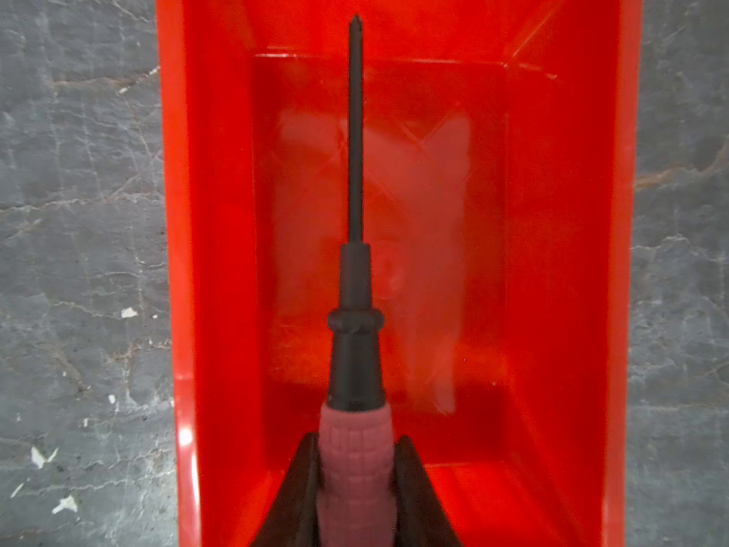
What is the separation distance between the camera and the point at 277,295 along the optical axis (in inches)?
5.46

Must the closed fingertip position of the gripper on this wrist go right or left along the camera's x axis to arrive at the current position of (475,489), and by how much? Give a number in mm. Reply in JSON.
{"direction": "right", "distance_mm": 51}

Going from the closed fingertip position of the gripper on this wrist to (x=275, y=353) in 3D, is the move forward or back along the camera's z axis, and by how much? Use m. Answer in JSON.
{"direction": "forward", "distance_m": 0.046}

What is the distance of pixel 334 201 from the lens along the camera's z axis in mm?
138

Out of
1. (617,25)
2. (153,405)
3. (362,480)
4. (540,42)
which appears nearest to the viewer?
(362,480)

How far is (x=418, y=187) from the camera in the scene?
0.464ft

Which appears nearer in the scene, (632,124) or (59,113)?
(632,124)

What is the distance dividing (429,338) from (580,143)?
3.61 inches

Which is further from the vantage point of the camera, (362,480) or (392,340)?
(392,340)

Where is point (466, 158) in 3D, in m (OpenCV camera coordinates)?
(0.047, -0.050, 0.142)

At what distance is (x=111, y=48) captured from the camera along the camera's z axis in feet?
0.426

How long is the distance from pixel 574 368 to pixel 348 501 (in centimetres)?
8.4

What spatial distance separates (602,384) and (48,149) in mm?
226

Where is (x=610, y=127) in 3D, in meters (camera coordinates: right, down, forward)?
(0.072, -0.040, 0.090)

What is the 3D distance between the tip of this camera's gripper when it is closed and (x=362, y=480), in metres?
0.029

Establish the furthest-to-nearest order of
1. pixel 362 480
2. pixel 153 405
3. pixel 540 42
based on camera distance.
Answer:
1. pixel 153 405
2. pixel 540 42
3. pixel 362 480

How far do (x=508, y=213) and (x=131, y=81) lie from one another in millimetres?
177

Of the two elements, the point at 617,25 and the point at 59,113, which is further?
the point at 59,113

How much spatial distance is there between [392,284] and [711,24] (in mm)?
198

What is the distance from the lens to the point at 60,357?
136 mm

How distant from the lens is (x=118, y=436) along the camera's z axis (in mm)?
140

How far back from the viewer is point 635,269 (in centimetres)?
15.6

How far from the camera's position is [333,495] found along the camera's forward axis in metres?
0.069

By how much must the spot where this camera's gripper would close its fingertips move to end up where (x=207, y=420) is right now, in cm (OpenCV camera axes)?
(-4.4, -1.0, -0.6)

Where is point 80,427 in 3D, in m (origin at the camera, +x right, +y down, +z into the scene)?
(-0.130, 0.066, 0.139)

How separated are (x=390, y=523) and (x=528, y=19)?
0.166 m

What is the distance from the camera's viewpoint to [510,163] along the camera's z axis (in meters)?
0.143
